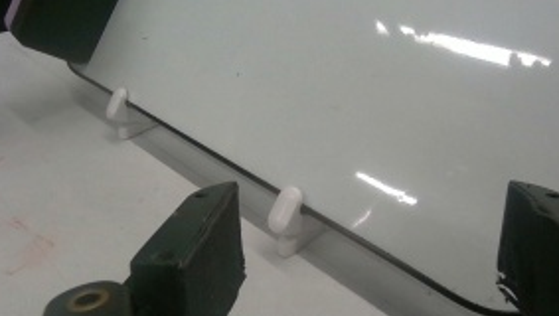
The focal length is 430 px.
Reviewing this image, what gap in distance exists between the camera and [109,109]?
12.26 inches

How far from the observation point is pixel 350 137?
0.626 ft

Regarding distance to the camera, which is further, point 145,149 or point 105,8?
point 105,8

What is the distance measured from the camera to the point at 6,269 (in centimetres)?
22.8

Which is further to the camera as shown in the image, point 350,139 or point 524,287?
point 350,139

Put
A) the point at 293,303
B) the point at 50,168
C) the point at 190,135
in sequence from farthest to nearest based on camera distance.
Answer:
the point at 50,168
the point at 190,135
the point at 293,303

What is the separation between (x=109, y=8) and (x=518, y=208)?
330 mm

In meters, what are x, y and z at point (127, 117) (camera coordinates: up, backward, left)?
(0.027, -0.314, 0.104)

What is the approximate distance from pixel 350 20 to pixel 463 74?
0.207 feet

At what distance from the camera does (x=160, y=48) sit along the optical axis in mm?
295

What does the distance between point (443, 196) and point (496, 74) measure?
50 millimetres

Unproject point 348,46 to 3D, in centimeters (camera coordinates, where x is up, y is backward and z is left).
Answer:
(5.2, -20.1, -3.3)

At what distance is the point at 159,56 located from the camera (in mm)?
295

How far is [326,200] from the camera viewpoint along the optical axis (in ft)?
0.632

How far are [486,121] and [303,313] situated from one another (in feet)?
0.363

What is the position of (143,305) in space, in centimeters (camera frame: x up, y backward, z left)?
(-2.4, -7.1, 2.2)

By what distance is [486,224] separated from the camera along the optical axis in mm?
148

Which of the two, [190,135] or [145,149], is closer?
[190,135]

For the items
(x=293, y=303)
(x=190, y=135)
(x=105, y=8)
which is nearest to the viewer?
(x=293, y=303)

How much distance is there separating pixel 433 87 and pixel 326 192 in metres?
0.065

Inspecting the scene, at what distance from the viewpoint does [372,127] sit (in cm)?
18.5

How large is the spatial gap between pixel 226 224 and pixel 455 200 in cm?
10.2

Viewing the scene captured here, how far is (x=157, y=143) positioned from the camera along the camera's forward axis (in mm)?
313
